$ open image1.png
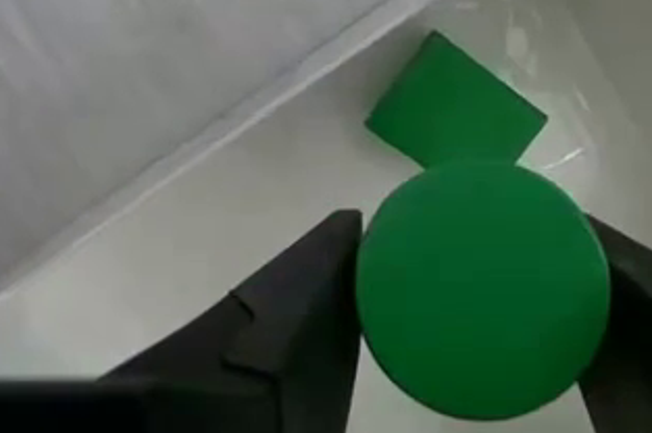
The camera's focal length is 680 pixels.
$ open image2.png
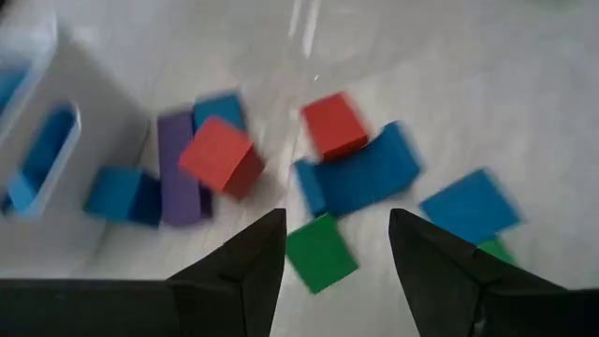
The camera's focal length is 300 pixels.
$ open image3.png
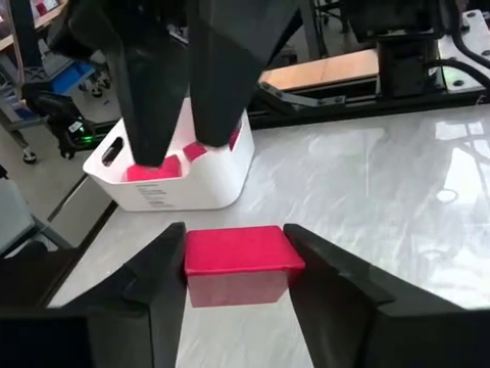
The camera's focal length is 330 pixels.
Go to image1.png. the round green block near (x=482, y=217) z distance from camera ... 8 centimeters
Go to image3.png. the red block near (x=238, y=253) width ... 3 centimeters
